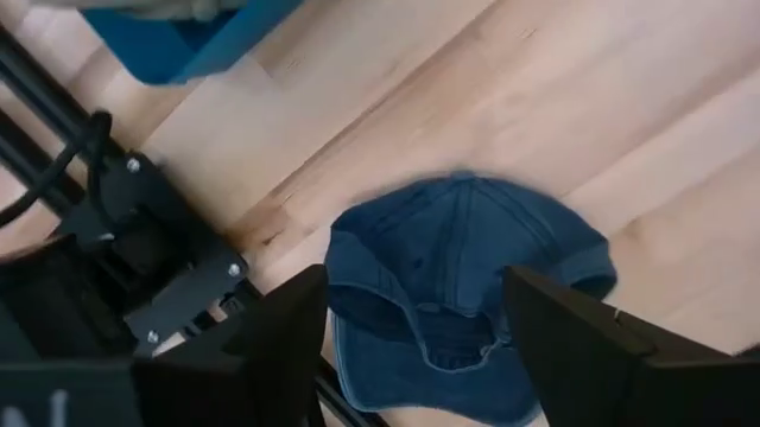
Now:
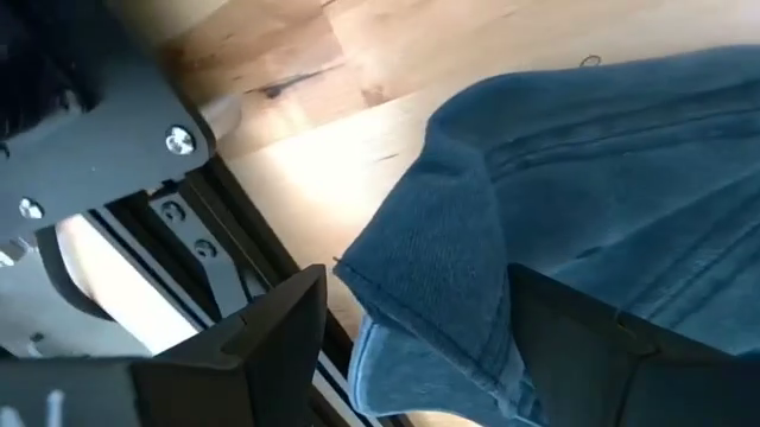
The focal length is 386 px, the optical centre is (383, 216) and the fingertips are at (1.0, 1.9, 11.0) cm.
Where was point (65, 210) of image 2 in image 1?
[172, 330]
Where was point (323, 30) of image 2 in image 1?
[283, 212]
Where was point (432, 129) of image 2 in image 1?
[333, 230]
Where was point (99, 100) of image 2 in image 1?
[198, 263]
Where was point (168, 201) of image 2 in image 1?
[229, 301]
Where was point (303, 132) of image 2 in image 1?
[283, 255]
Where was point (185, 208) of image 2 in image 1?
[237, 303]
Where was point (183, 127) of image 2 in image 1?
[236, 263]
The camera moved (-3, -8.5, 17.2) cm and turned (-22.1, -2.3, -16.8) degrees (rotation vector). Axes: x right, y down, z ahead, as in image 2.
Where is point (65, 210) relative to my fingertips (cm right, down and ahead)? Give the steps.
Same point in image 1: (172, 330)
Lens distortion: small
Without the rotation = (172, 330) rotated by (22.1, 2.3, 16.8) degrees = (192, 118)
Parallax in x = 192 - 65 = 127 px
Pixels from centre = 192 - 383 = -191 px
Depth = (focal length * move right - pixels from centre * move ahead) / parallax = (386 * (-3) - (-191) * 17.2) / 127 = (-1158 - (-3285.2)) / 127 = 2127.2 / 127 = 16.7 cm
Right of the camera ~ -13.9 cm
Down from the camera ~ -0.3 cm
From the fingertips = (right, down, depth) - fingertips = (-13.9, -0.3, 16.7) - (1.0, 1.9, 11.0) = (-14.9, -2.2, 5.7) cm
Between the fingers? no
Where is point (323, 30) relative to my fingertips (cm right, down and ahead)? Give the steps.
Same point in image 1: (283, 212)
Lens distortion: small
Without the rotation = (283, 212) rotated by (22.1, 2.3, 16.8) degrees = (319, 27)
Parallax in x = 319 - 323 = -4 px, too small to triangulate
Estimated depth ~ 12.3 cm
Right of the camera = (x - centre x) * depth / focal length = (323 - 383) * 12.3 / 386 = -1.9 cm
Down from the camera = (y - centre y) * depth / focal length = (30 - 216) * 12.3 / 386 = -5.9 cm
From the fingertips = (right, down, depth) - fingertips = (-1.9, -5.9, 12.3) - (1.0, 1.9, 11.0) = (-2.9, -7.8, 1.3) cm
Between the fingers? no
